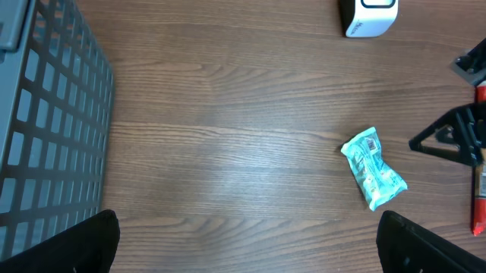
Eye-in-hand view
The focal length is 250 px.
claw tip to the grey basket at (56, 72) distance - 10.2 in
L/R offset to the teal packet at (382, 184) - Right: 9.7 in
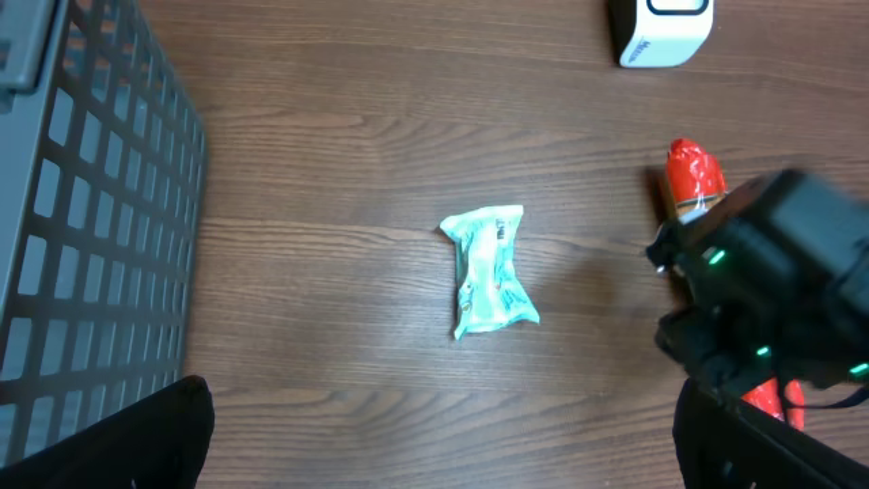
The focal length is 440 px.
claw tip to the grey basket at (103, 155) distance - 10.5 in
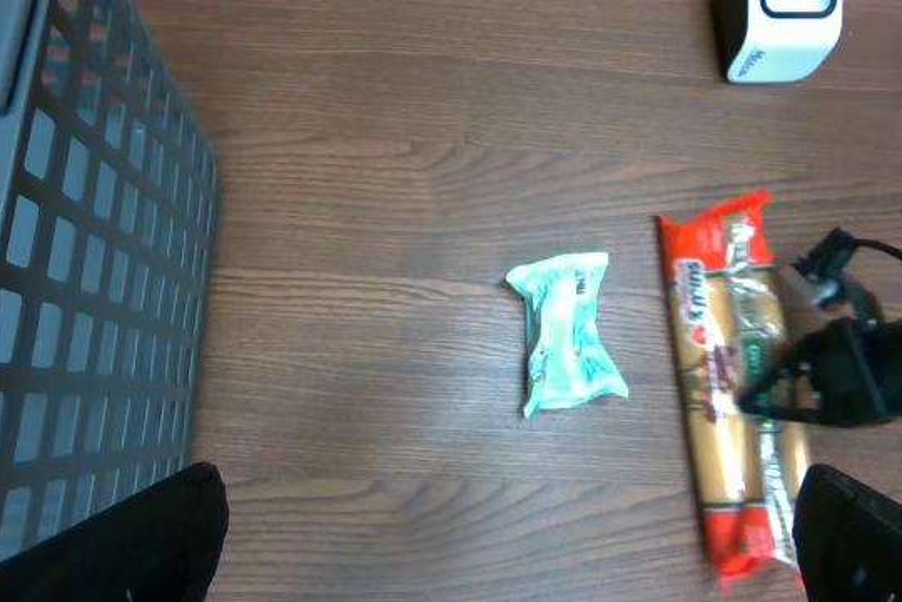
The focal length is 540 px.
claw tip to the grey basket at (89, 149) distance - 10.6 in
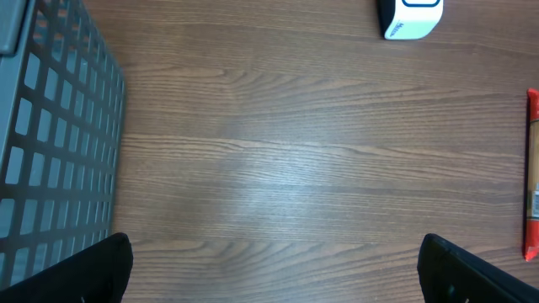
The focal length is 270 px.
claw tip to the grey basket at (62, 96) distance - 10.1 in
